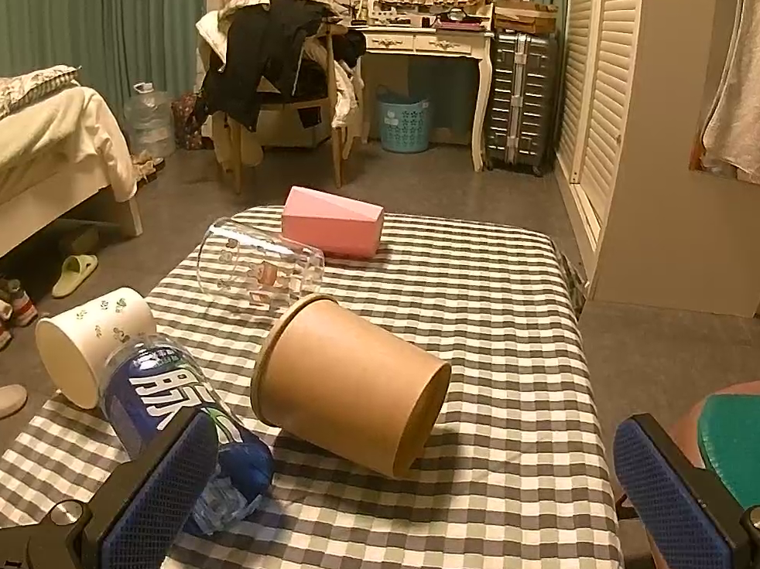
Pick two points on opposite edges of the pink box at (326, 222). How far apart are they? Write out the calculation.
Physical size ≈ 9.9 cm
Edge pixels: (283, 212), (379, 236)
Size in pixels = √((379 − 283)² + (236 − 212)²) = 99 px
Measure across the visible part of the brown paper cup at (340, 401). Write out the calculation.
Physical size ≈ 7.2 cm
Edge pixels: (320, 446), (375, 325)
Size in pixels = √((375 − 320)² + (446 − 325)²) = 133 px
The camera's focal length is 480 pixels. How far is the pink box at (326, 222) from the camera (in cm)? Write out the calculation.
Distance = focal length × physical size ÷ size in pixels = 480 × 9.9 ÷ 99 = 48.0 cm
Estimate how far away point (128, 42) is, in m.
2.771
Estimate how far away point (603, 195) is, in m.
1.486
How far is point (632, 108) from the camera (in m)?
1.071
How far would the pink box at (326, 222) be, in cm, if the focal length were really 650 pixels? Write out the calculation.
Distance = focal length × physical size ÷ size in pixels = 650 × 9.9 ÷ 99 = 65.0 cm
